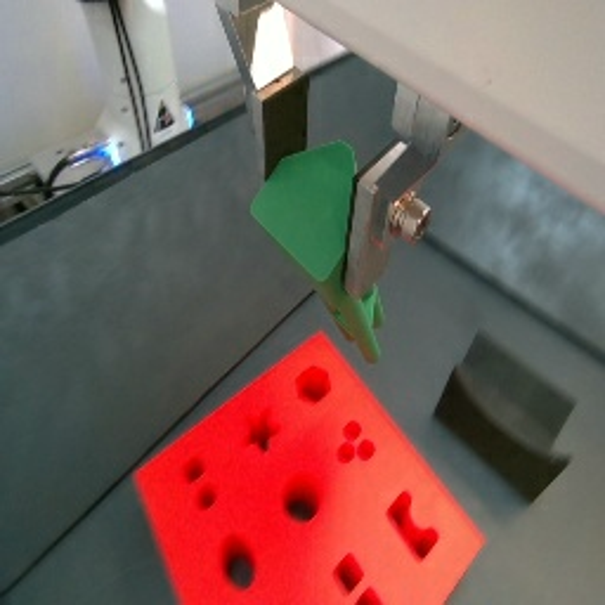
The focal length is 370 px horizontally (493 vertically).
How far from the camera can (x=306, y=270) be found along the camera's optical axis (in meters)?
0.133

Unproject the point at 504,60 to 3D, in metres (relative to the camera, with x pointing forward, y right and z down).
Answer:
(0.059, 0.034, -0.030)

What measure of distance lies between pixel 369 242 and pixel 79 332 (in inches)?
14.02

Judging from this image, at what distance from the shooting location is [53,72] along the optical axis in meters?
0.720

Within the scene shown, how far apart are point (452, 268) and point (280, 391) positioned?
350 mm

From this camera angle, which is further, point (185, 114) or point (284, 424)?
point (185, 114)

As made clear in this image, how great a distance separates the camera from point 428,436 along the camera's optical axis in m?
0.436

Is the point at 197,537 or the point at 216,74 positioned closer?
the point at 197,537

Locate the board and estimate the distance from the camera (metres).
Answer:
(246, 497), 0.340 metres

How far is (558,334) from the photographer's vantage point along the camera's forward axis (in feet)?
1.730

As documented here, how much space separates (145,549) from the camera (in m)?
0.359

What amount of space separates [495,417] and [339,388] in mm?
165

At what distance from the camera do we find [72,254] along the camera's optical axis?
1.225 ft

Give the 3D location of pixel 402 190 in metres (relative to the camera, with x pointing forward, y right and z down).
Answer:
(0.107, 0.031, -0.025)

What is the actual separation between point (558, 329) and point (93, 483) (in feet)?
2.026

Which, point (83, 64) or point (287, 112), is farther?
point (83, 64)

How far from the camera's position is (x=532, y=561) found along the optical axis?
367mm

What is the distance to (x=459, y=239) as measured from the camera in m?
0.598
